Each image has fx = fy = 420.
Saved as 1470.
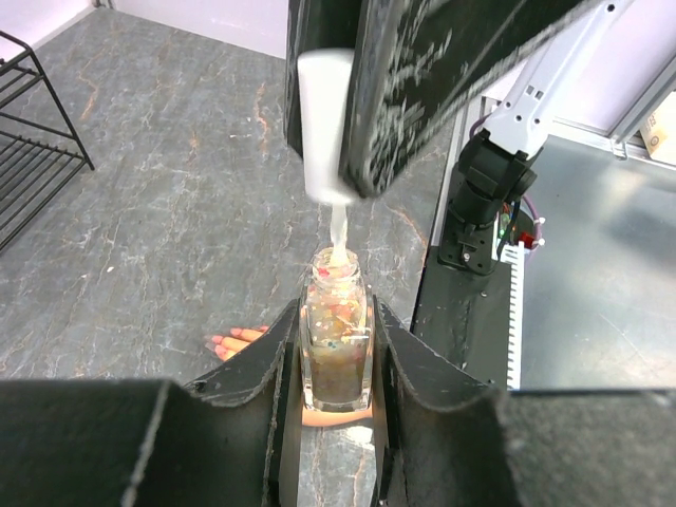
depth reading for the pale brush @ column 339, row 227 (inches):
4
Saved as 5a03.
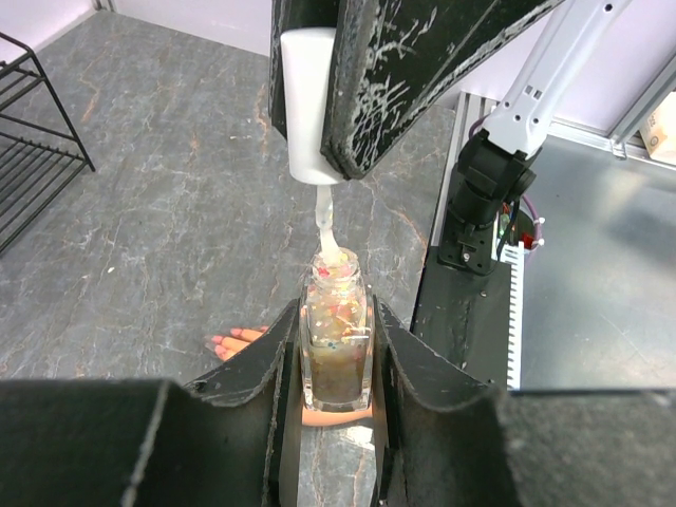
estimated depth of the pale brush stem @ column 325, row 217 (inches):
4
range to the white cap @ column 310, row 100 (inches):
3
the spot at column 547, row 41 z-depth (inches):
15
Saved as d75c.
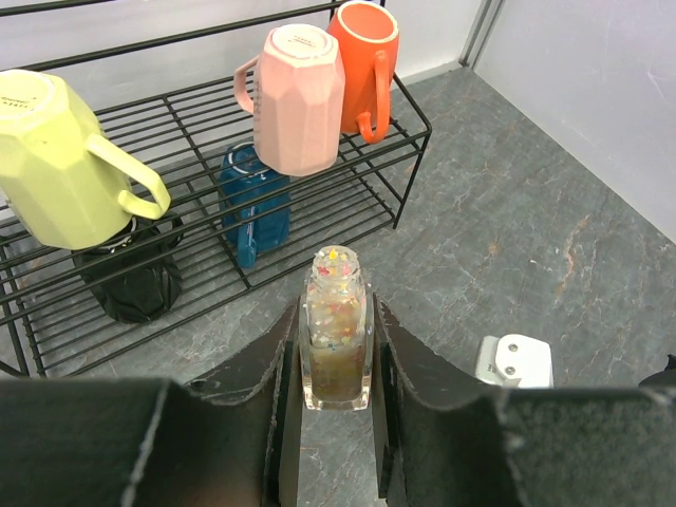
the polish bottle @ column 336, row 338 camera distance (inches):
5
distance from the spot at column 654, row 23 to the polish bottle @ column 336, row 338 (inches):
28
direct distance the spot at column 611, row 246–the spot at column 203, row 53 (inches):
24
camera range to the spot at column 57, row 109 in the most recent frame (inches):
10
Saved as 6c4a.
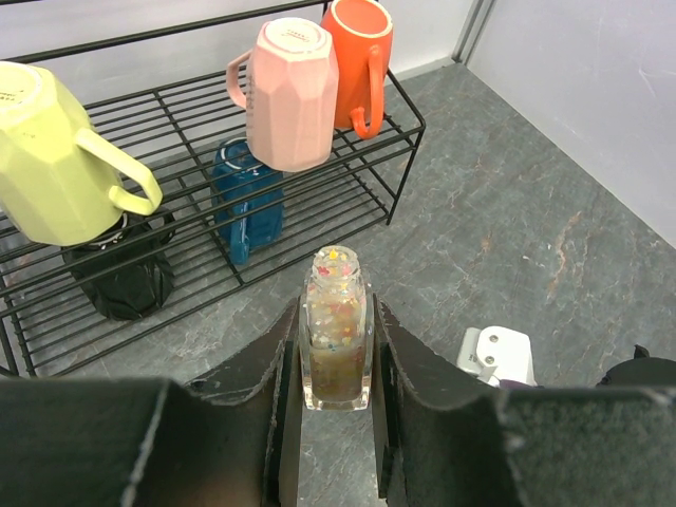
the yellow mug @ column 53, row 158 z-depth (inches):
10
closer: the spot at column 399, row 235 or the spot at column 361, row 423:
spot at column 361, row 423
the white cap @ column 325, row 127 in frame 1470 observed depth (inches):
3
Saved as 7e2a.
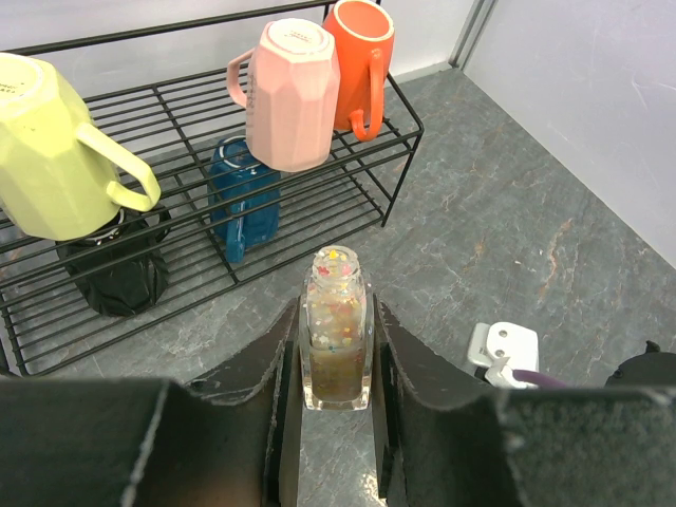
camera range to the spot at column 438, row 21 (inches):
29
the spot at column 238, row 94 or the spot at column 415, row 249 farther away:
spot at column 415, row 249
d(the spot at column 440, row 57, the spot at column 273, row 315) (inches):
25
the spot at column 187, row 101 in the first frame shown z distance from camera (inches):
26
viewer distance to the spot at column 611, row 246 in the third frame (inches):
24
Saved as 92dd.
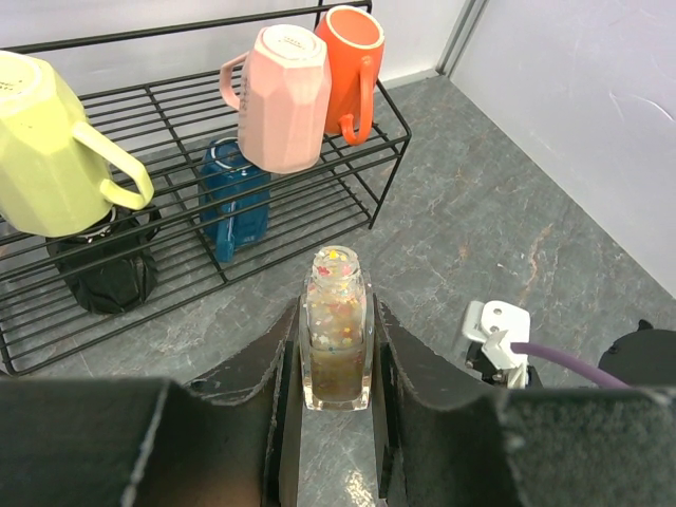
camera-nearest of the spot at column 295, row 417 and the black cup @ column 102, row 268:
spot at column 295, row 417
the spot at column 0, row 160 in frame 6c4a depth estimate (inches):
10
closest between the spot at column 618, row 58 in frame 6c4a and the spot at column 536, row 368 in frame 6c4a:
spot at column 536, row 368 in frame 6c4a
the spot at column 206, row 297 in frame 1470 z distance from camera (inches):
19
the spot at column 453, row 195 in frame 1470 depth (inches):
23
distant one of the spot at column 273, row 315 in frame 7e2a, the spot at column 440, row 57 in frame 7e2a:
spot at column 440, row 57 in frame 7e2a
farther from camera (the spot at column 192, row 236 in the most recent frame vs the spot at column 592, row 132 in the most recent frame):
spot at column 592, row 132 in the most recent frame
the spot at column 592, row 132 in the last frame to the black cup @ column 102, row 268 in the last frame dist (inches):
29
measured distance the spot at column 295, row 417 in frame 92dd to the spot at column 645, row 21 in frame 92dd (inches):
29
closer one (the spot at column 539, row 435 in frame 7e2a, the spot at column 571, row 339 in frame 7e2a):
spot at column 539, row 435 in frame 7e2a
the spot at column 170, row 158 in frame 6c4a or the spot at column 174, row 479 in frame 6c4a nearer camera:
spot at column 174, row 479 in frame 6c4a
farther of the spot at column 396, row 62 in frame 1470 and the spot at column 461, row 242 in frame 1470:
spot at column 461, row 242 in frame 1470
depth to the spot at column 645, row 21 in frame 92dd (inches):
23
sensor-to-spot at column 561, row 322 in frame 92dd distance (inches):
22
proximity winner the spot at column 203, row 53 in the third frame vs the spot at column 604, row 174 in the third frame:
spot at column 203, row 53 in the third frame
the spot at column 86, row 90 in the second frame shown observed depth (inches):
25
